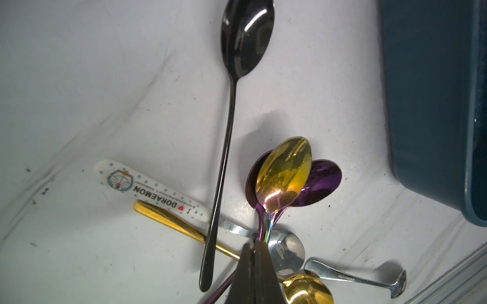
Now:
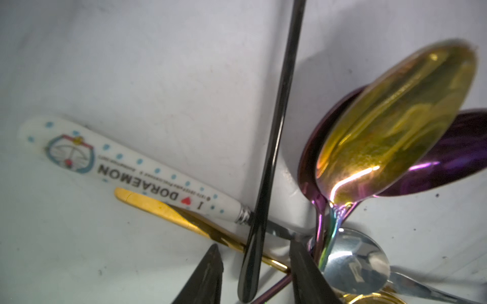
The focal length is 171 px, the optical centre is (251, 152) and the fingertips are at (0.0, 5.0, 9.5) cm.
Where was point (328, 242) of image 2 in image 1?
[266, 238]
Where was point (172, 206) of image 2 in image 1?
[170, 213]
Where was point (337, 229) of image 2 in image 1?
[271, 228]
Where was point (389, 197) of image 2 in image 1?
[300, 207]
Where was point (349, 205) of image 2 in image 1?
[276, 211]
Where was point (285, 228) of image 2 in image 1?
[242, 228]
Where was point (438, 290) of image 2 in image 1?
[342, 272]
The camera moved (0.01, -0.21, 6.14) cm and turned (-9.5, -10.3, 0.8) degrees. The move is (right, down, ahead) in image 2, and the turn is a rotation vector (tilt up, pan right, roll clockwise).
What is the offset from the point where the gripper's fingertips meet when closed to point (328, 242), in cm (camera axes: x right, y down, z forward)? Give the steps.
Match in image 1: (266, 238)
Lens distortion: small, but non-square pixels can throw off triangulation
Estimated depth ≈ 9.0 cm
Right of the camera ≈ 4.0 cm
Down from the camera ≈ 4.4 cm
Offset = (right, down, depth) - fingertips = (4.0, 4.4, 9.0) - (0.0, 5.0, 9.5) = (4.0, -0.6, -0.5) cm
Would the fingertips close on that exact spot? maybe
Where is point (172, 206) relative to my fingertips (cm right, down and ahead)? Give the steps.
Match in image 1: (170, 213)
Lens distortion: small
Without the rotation = (170, 213) rotated by (9.5, 10.3, -0.8) degrees = (208, 181)
Shift in x = 208 - 172 = 36 px
Pixels from centre = 208 - 251 = -43 px
Depth = (focal length * move right - pixels from centre * move ahead) / shift = (171 * 0.01 - (-43) * 6.14) / 36 = (1.71 - (-264.02)) / 36 = 265.73 / 36 = 7.4 cm
Right of the camera = (x - centre x) * depth / focal length = (172 - 251) * 7.4 / 171 = -3.4 cm
Down from the camera = (y - centre y) * depth / focal length = (206 - 152) * 7.4 / 171 = 2.3 cm
Offset = (right, down, depth) - fingertips = (-3.4, 2.3, 7.4) - (0.0, 5.0, 9.5) = (-3.4, -2.7, -2.1) cm
Would the fingertips close on that exact spot? no
